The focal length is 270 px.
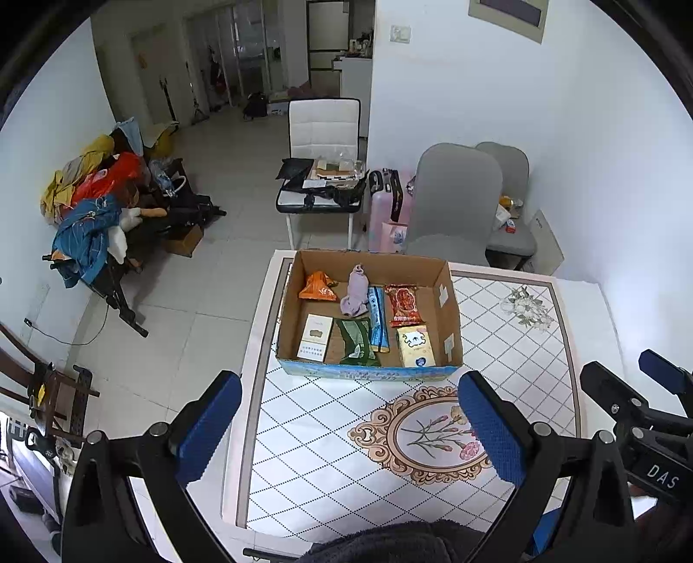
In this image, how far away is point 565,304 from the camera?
2.047 feet

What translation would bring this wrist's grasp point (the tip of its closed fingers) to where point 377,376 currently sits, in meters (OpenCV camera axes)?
(0.052, 0.115, 0.340)

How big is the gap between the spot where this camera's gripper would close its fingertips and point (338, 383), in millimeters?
414

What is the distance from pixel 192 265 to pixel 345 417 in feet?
5.14

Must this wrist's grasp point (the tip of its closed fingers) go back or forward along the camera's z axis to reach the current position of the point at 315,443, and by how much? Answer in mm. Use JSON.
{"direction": "forward", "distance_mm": 320}

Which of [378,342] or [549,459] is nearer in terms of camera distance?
[549,459]

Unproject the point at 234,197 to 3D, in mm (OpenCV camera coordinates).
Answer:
(-937, -798, 1939)

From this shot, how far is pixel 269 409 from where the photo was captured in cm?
48.2

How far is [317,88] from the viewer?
2.94 m

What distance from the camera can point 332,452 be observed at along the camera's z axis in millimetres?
441

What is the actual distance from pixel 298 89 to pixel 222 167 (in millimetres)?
1857

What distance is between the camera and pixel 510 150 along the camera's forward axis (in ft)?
3.52

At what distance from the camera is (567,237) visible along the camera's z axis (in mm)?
906

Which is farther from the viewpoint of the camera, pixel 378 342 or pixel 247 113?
pixel 247 113

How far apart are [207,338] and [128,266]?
0.91m

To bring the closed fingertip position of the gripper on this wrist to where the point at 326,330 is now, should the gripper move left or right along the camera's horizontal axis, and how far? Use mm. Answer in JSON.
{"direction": "left", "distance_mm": 47}

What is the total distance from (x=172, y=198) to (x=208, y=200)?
315 millimetres

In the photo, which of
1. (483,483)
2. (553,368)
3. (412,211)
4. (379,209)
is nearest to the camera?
(483,483)

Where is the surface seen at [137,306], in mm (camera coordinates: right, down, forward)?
(-1436, 79, 1378)

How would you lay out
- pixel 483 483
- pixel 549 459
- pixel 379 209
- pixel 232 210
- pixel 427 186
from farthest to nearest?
pixel 232 210
pixel 379 209
pixel 427 186
pixel 483 483
pixel 549 459

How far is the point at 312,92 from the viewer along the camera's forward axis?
2.96 meters

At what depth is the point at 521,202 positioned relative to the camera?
1.23m

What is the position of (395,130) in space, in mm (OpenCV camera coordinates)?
(239, -840, 1159)

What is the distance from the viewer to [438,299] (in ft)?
1.93

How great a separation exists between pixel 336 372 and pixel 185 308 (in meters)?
1.34

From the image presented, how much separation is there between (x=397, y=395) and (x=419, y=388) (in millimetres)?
50

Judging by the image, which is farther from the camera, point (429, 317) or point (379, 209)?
point (379, 209)
